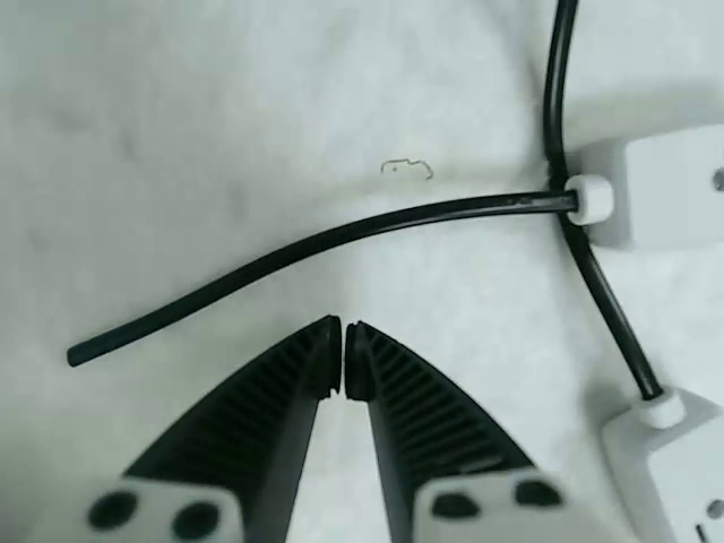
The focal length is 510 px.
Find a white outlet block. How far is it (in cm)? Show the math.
Pixel: (668, 198)
Endpoints: (649, 137), (661, 248)
Size in pixels = sqrt((661 - 649)^2 + (248 - 137)^2) = 112 px
Actual size ≈ 2.6 cm
Depth = focal length * actual size / size in pixels = 510 * 2.6 / 112 = 11.8 cm
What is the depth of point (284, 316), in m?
0.135
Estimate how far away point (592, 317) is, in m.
0.144
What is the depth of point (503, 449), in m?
0.091
